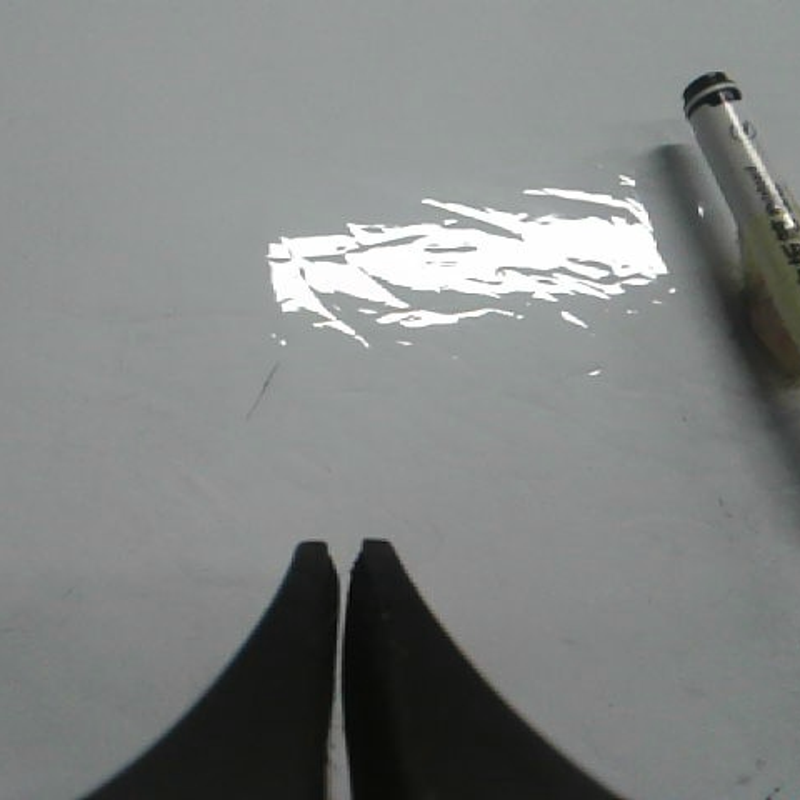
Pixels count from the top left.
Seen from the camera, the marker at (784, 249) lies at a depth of 213 millimetres.
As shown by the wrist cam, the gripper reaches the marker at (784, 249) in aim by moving up.
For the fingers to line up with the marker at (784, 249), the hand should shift 116 millimetres right.
